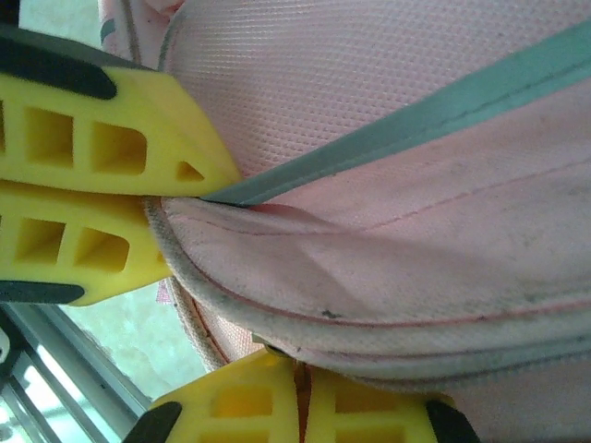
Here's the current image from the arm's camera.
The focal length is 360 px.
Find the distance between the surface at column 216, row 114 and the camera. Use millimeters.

103 millimeters.

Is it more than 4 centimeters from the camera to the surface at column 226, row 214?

Yes.

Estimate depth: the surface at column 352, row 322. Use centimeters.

6.4 centimeters.

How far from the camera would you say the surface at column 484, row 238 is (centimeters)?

6.9 centimeters.

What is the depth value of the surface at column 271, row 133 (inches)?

3.8 inches.

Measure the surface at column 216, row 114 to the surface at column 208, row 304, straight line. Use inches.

2.3 inches.

